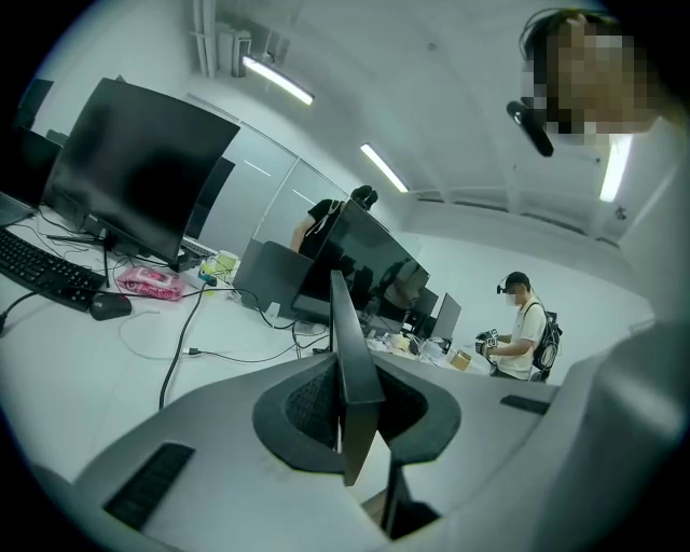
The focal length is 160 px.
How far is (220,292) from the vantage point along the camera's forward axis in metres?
0.488

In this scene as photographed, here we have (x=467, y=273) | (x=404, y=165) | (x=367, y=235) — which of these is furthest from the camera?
(x=404, y=165)

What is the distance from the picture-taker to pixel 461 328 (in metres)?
2.344

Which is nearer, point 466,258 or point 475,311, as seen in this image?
point 475,311

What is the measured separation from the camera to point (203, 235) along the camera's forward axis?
2044 millimetres

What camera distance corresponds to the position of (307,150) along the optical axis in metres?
2.498

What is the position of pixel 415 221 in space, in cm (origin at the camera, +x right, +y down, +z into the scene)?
(174.2, -136.4, 394.1)

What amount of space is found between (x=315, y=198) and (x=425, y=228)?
2.625 meters

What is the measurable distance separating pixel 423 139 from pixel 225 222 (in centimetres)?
360.6

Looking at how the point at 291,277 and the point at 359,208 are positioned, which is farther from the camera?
the point at 291,277

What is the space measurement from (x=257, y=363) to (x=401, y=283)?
597 mm

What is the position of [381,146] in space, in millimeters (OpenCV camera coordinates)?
(680, -2680, 2849)

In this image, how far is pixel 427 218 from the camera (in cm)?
371.6

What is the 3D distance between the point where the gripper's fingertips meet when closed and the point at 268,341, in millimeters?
407

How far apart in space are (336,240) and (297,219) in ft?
8.717

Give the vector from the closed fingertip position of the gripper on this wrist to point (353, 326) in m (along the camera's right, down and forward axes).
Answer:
(-0.005, -0.016, 0.003)

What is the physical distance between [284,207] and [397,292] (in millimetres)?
2648

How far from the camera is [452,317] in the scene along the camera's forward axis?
1.277 metres

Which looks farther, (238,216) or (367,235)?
(238,216)

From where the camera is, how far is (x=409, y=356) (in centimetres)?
84.3

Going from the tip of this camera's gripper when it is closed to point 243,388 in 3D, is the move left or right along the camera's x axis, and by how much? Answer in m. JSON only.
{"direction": "left", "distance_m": 0.052}

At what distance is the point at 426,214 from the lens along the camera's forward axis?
12.412 feet

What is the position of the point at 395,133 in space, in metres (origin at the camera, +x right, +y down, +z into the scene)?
(0.851, -2.583, 2.360)

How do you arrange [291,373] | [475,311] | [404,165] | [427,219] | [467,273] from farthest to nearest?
[427,219] → [404,165] → [467,273] → [475,311] → [291,373]

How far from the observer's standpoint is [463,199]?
10.200 ft

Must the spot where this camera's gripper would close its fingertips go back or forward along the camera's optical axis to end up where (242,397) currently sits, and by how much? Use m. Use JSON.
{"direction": "back", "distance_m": 0.062}

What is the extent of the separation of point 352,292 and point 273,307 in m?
0.290
